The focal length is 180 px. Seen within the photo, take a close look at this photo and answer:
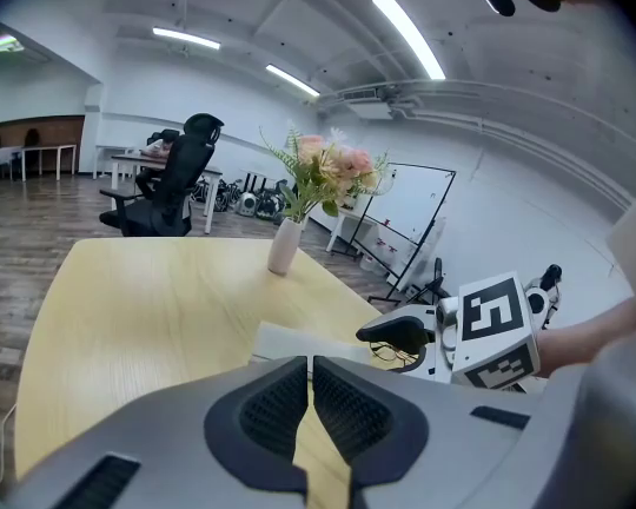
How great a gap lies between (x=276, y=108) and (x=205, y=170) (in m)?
4.026

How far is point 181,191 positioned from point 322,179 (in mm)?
1150

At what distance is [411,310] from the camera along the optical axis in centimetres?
21.8

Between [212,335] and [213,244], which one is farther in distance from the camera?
[213,244]

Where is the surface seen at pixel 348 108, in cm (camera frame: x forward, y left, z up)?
(434.6, -87.4, 413.4)

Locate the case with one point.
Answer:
(285, 344)

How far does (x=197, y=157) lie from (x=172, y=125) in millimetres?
4124

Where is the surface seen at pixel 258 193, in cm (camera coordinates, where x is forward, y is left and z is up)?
(383.7, 132.5, 138.4)

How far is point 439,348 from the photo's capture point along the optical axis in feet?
0.499

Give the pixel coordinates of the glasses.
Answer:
[396, 351]

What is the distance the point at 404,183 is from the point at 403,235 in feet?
2.577

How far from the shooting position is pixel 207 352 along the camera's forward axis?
0.178 m

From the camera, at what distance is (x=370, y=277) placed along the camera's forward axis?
9.757 ft

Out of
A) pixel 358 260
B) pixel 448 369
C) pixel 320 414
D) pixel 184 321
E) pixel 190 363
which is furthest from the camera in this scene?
pixel 358 260

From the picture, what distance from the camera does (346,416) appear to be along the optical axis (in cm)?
6.7

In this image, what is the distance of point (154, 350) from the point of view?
14.5cm

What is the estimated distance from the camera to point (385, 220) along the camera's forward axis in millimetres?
2531

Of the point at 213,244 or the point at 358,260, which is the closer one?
the point at 213,244

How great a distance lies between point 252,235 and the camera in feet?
8.499
